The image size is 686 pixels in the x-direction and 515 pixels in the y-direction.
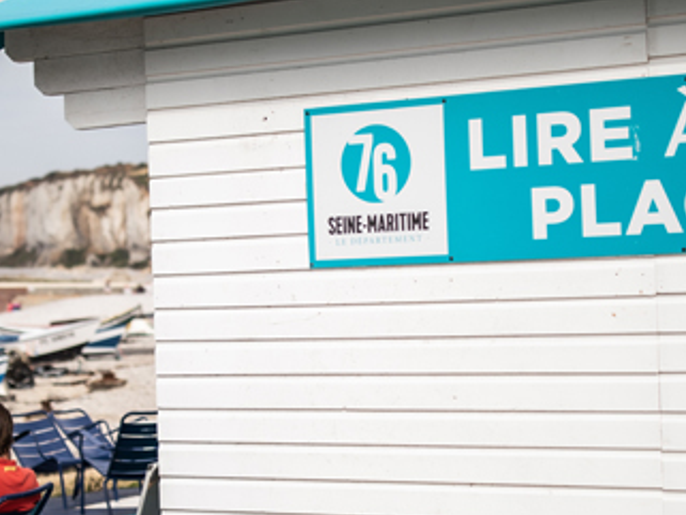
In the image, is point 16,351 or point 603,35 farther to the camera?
point 16,351

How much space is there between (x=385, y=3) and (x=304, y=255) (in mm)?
1092

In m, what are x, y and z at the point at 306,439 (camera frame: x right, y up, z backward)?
(-0.16, -0.77, -4.80)

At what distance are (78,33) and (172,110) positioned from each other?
0.67m

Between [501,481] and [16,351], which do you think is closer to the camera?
[501,481]

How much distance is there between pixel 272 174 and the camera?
488 centimetres

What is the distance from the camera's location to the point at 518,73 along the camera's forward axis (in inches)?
179

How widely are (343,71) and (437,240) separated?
82cm

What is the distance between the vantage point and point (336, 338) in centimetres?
478

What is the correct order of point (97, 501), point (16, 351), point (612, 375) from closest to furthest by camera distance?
point (612, 375) < point (97, 501) < point (16, 351)

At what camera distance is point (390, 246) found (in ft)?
15.4

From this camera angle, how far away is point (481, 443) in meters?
4.52

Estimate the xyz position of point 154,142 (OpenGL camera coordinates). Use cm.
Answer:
(-84, 51, -508)

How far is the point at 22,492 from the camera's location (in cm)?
525

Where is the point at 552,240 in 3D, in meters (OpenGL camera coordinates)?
(0.81, 0.07, -4.44)

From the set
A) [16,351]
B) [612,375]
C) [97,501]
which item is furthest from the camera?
[16,351]

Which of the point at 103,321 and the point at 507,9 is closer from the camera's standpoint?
the point at 507,9

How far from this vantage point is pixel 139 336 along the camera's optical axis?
42252 mm

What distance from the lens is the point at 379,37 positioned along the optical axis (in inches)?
187

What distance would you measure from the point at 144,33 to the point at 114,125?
443mm

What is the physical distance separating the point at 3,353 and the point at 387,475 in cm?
2664

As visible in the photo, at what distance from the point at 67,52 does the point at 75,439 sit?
5.04 meters

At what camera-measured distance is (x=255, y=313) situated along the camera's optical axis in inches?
193
